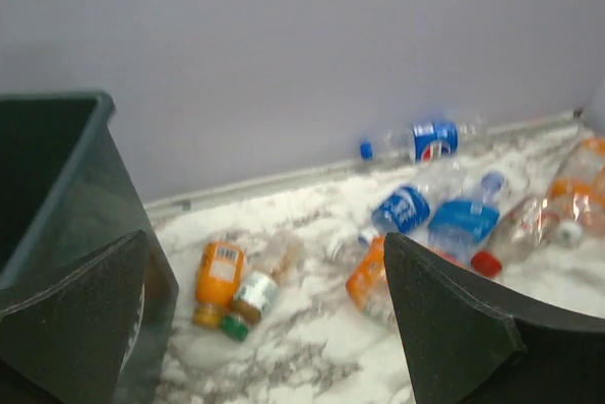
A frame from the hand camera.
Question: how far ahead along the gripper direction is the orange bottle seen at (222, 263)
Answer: 20.7 centimeters.

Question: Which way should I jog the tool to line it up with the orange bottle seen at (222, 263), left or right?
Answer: Left.

